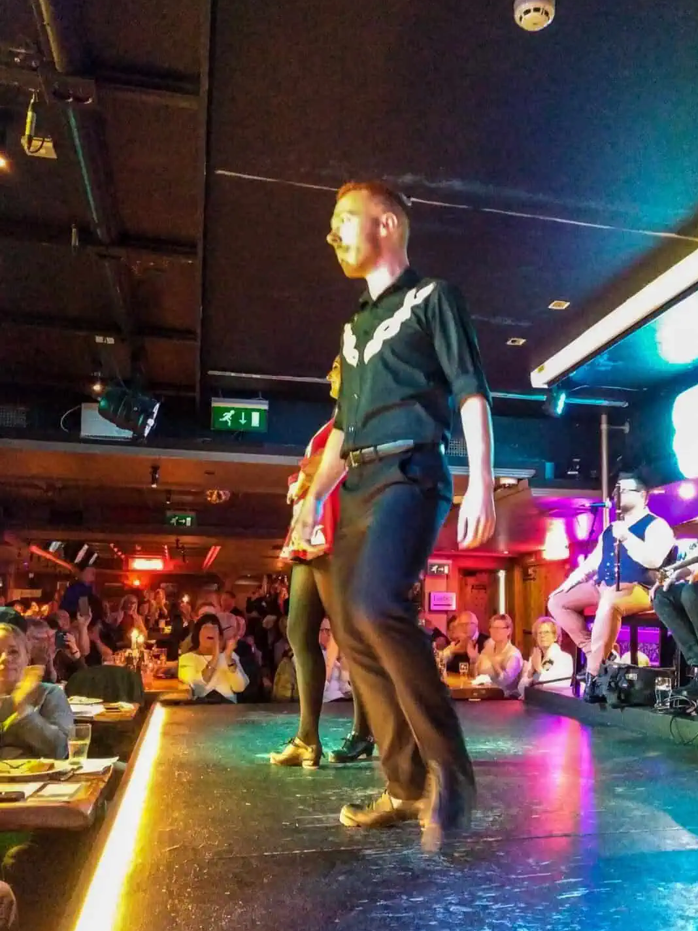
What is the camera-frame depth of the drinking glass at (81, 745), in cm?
352.3
